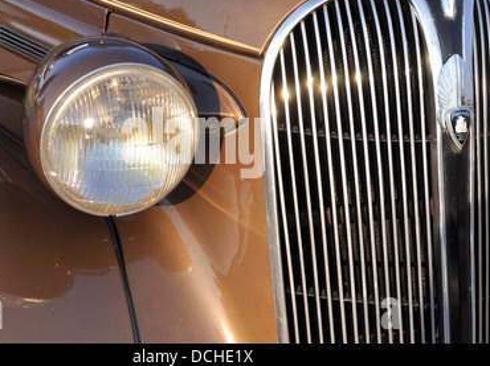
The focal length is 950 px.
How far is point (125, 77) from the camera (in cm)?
112.9
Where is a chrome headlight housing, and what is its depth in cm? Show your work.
Pixel: (109, 126)
Edge pixels: (57, 48), (158, 201)
Apparent size = √((158 − 57)² + (201 − 48)²) = 183 px
Real size ≈ 21.7 cm
Distance from the camera = focal length × real size / apparent size = 950 × 21.7 / 183 = 112.7 cm
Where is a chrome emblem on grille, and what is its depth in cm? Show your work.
Pixel: (456, 101)
Edge pixels: (454, 56), (457, 151)
Apparent size = √((457 − 454)² + (151 − 56)²) = 95 px
Real size ≈ 12.2 cm
Distance from the camera = focal length × real size / apparent size = 950 × 12.2 / 95 = 122.0 cm
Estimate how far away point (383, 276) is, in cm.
126.5
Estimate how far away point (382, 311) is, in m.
1.27
